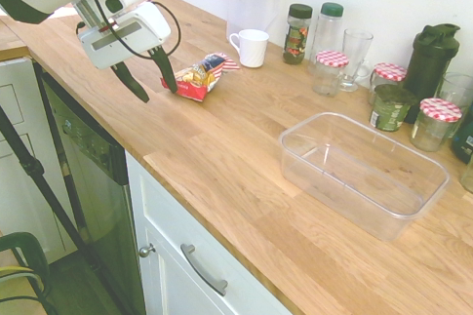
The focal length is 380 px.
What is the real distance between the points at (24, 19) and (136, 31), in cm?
17.9
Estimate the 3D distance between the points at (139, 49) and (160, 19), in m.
0.070
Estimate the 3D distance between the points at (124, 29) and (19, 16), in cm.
17.7
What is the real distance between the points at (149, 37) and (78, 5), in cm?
13.1
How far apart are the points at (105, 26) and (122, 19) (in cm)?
4.1
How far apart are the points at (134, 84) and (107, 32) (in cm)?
11.5
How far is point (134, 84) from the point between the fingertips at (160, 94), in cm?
5.8
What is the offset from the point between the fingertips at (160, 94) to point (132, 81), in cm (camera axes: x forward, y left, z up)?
-0.7, 5.7, 2.5
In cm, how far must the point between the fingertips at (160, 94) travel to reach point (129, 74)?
7.4
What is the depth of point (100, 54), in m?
0.761
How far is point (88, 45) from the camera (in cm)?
75.7
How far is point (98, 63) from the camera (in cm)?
78.1
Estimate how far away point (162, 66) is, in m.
0.735
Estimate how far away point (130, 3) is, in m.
0.653
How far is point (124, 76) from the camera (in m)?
0.788
